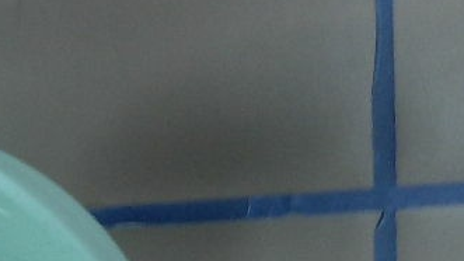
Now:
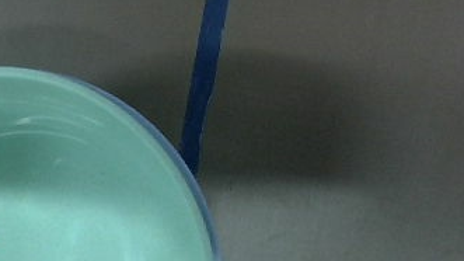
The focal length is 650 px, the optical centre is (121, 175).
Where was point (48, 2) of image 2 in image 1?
out of view
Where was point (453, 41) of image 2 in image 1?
out of view
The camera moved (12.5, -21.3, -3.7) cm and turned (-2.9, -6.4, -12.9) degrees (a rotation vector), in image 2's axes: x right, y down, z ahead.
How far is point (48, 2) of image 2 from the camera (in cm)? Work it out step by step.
In image 1: out of view, so can't triangulate
Estimated depth ≈ 28.5 cm
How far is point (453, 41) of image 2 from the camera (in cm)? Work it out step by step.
In image 1: out of view, so can't triangulate
Estimated depth ≈ 25.9 cm
